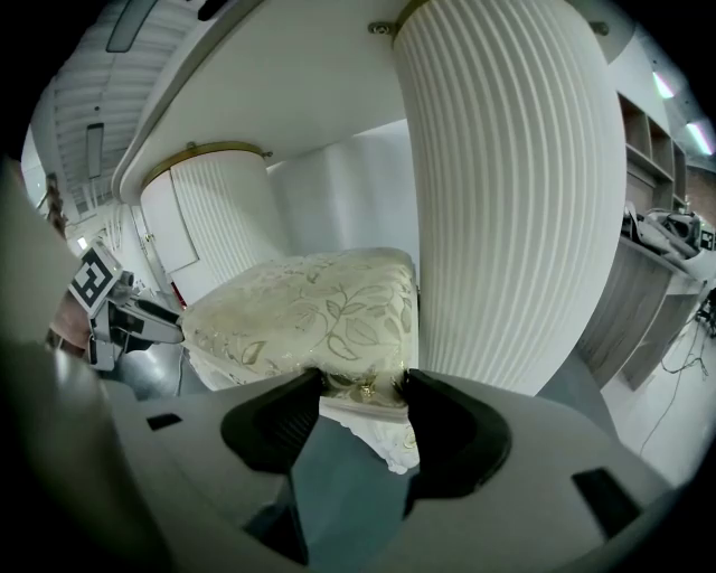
Operator: I'd like the distance from the camera to the spot at column 349, row 238. (in centimetres) Digits only.
Robot: 66.3
Operator: What's the z-distance of the spot at column 258, row 229 from the camera? (in centimetres) Digits only.
Robot: 40.0
Operator: What is the distance between the camera and the spot at column 319, row 158? (in centimetres) Digits only.
Robot: 52.9
